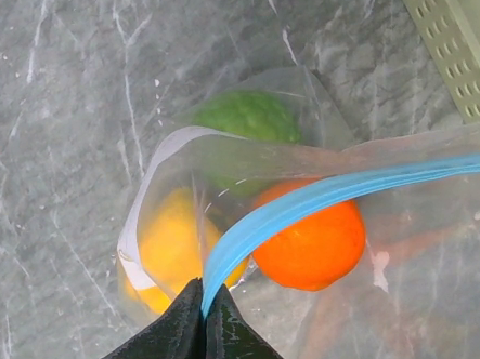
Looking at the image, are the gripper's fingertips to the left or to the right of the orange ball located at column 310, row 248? left
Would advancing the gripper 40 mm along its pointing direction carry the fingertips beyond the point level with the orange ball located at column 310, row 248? Nope.
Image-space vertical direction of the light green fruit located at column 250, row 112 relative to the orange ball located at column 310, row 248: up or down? up
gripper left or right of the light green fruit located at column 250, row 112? left
